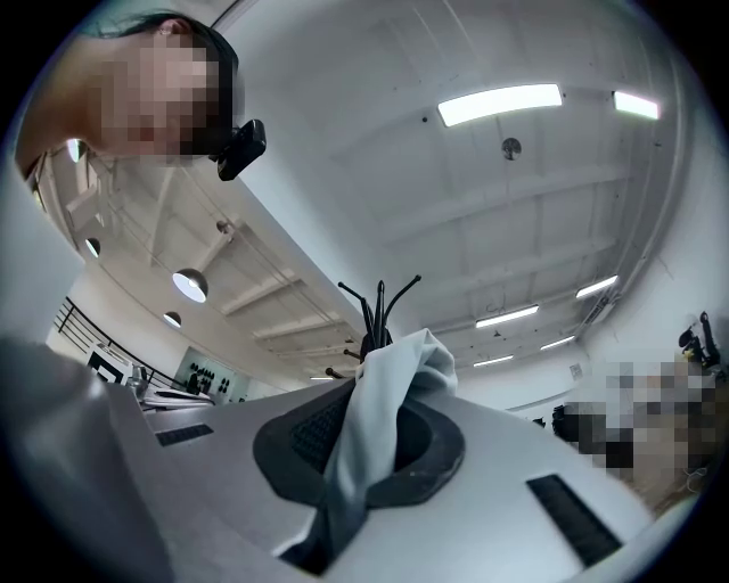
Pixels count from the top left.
Q1. the depth at point (240, 356)?
(A) 7.7 m (B) 5.2 m
A1. B

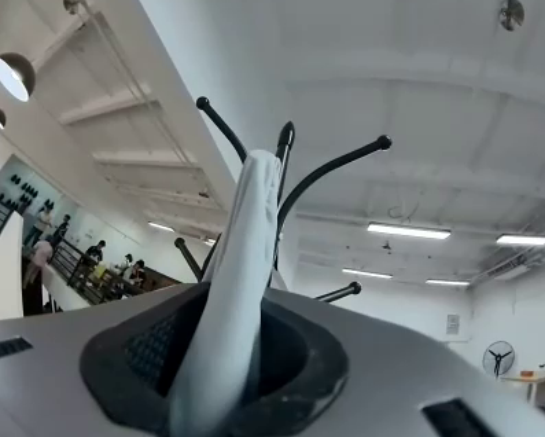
Q2. the depth at point (319, 140)?
(A) 2.9 m (B) 0.9 m (C) 2.0 m (D) 1.4 m
A2. A

